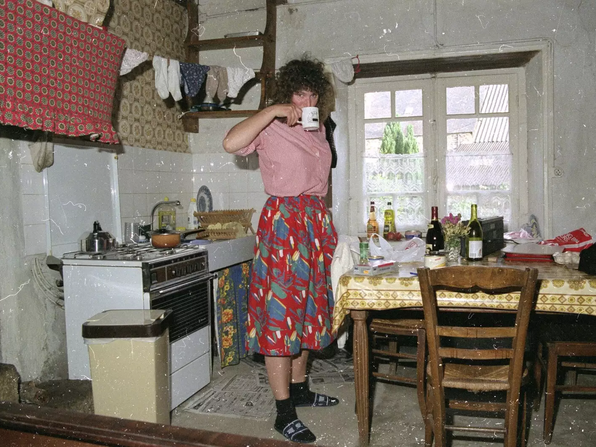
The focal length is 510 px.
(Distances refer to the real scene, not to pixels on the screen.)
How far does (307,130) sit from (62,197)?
1545 mm

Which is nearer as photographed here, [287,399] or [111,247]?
[287,399]

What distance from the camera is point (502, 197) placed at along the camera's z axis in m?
4.03

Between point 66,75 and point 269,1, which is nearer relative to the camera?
point 66,75

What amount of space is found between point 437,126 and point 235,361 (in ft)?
7.99

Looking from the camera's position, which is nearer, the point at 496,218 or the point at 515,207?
the point at 496,218

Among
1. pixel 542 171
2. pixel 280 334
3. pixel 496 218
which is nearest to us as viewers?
pixel 280 334

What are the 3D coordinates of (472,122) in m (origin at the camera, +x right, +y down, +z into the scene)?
(1.41, -0.82, 4.06)

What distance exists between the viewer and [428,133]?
4122mm

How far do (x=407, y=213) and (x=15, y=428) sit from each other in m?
3.82

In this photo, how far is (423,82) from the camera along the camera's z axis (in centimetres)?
413

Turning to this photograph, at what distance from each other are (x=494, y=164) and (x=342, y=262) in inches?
88.8

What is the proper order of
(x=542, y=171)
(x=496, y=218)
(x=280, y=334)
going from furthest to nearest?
(x=542, y=171) → (x=496, y=218) → (x=280, y=334)

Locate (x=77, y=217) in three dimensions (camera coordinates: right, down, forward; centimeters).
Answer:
(-132, -4, 304)

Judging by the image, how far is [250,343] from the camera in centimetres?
247

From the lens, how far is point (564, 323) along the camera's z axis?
278 cm

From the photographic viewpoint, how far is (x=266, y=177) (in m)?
2.43

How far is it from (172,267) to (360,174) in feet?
6.76

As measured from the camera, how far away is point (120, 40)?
9.20 ft

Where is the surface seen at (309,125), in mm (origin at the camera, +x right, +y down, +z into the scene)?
(49, -417, 2154)

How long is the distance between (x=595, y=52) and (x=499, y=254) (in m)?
1.93

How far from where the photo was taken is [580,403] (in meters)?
2.68

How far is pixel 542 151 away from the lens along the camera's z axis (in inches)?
144
